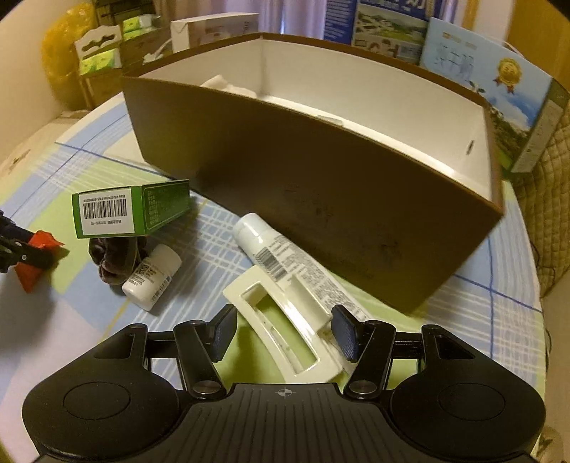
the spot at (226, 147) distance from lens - 0.181 m.
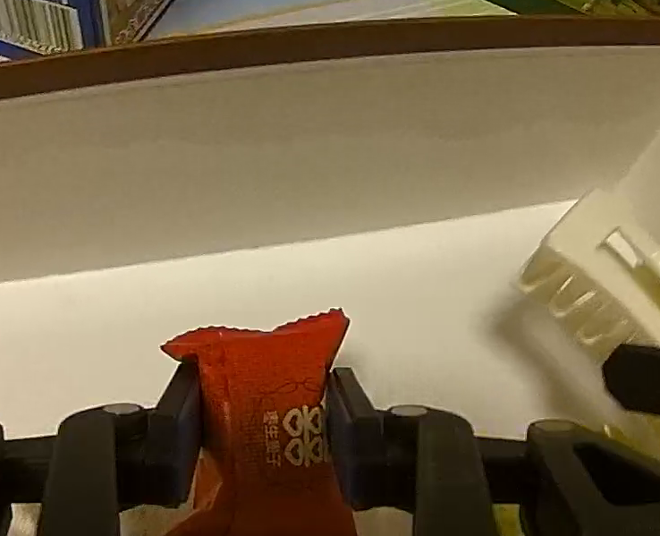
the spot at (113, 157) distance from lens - 0.195 m.
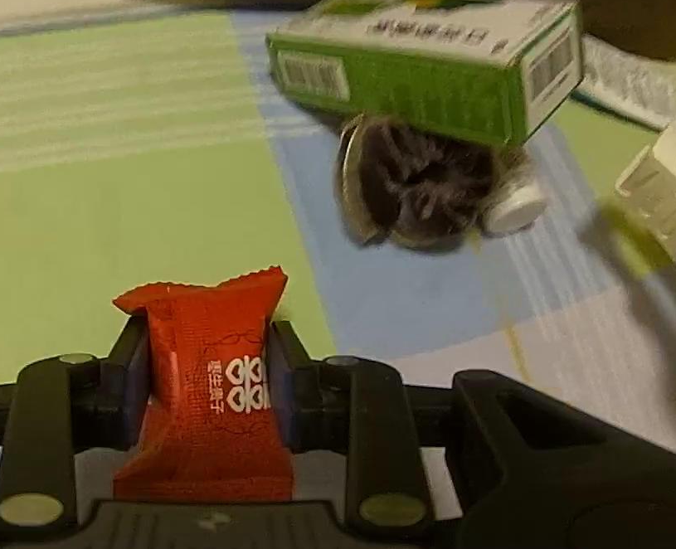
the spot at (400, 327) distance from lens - 0.228 m.
